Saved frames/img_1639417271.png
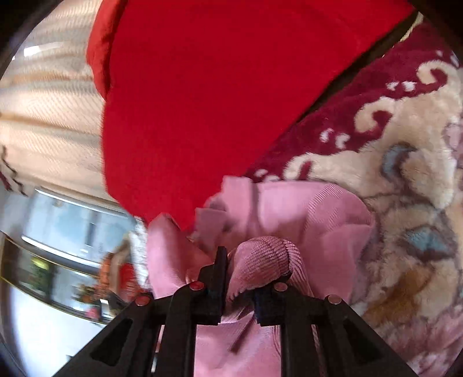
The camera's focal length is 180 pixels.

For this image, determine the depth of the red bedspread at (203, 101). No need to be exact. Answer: 29 cm.
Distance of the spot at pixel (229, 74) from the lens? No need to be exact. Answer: 23 cm.
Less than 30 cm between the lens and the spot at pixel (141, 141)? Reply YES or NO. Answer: NO.
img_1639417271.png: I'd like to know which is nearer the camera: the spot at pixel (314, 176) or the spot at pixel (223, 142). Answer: The spot at pixel (314, 176).
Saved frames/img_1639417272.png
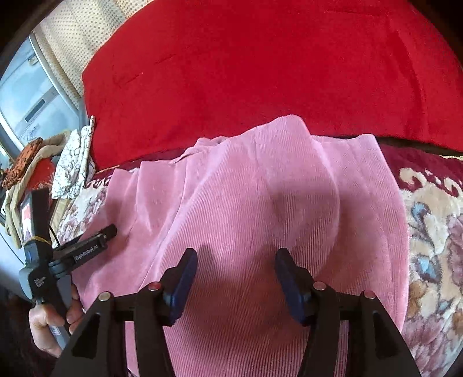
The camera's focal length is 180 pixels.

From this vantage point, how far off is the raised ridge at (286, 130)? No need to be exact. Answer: 14 cm.
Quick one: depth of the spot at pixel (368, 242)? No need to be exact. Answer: 10 cm.
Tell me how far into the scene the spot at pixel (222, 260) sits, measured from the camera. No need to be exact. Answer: 12 cm.
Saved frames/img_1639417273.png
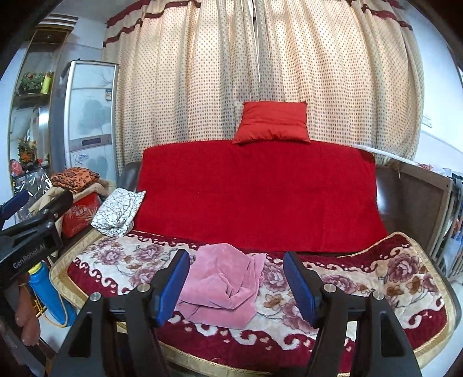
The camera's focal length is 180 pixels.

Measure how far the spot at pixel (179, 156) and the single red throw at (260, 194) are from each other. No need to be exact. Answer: 53 cm.
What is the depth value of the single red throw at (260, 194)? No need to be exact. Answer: 81 cm.
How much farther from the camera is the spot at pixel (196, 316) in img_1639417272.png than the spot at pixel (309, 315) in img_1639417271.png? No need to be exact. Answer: 4 cm.
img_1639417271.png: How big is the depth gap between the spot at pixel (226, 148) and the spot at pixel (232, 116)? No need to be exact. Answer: 5 cm.
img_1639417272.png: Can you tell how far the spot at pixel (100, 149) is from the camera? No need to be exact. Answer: 51 cm.
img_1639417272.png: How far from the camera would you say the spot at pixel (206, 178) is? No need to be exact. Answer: 17 cm.
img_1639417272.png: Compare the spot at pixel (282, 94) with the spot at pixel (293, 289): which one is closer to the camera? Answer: The spot at pixel (293, 289).
